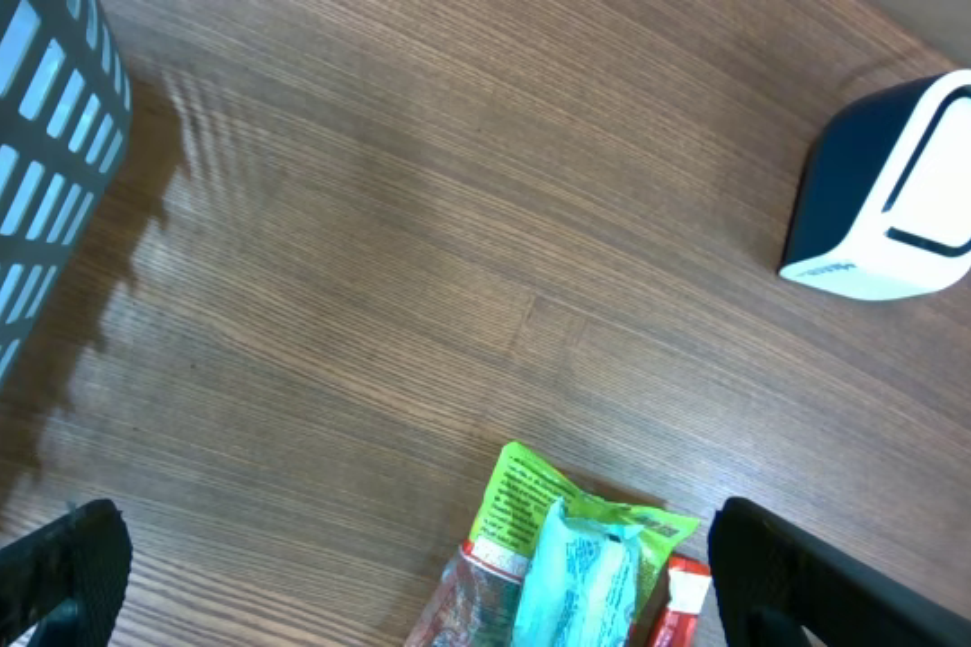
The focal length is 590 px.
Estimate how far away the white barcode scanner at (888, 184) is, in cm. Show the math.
Actual size ≈ 12.5 cm
Edge pixels: (888, 90), (888, 299)
Size in the image = 299 - 90 = 209 px
Distance from the camera = focal length * actual size / size in the image = 590 * 12.5 / 209 = 35.3 cm
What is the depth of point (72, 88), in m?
0.207
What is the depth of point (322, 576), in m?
0.337
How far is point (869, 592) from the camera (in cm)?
6.4
